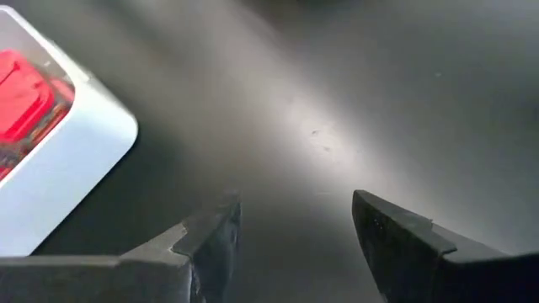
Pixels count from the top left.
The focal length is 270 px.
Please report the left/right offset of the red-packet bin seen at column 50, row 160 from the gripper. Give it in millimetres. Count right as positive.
-171
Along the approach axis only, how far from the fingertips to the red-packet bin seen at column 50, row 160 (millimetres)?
85
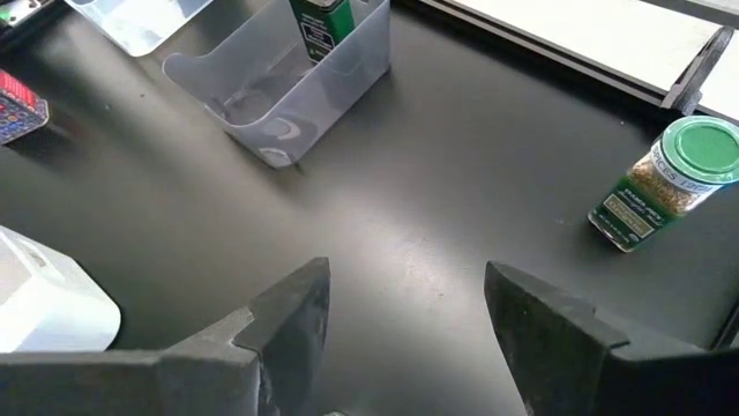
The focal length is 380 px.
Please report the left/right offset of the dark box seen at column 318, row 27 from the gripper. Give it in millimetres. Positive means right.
-67
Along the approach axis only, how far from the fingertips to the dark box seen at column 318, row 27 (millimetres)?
310
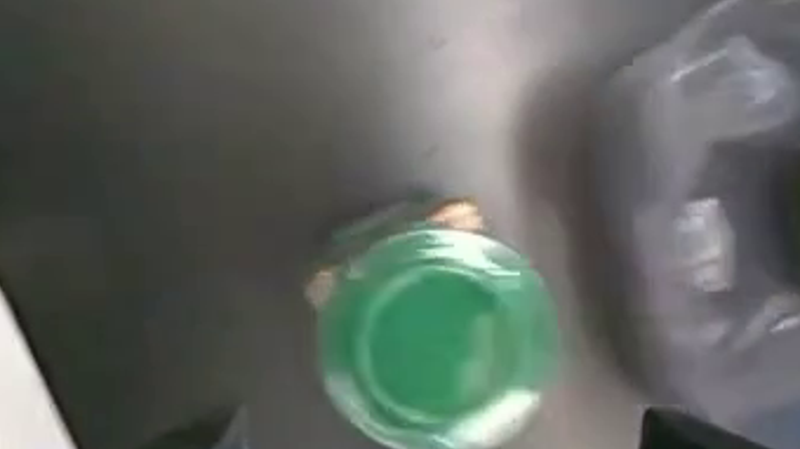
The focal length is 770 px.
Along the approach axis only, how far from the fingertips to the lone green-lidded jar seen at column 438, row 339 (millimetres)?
24
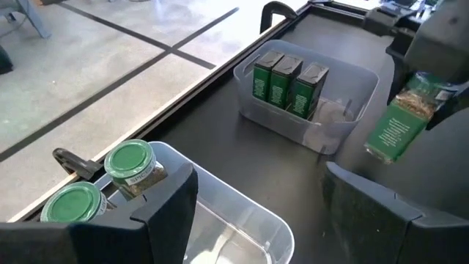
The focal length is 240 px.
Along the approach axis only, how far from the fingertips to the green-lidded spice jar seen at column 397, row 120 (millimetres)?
160
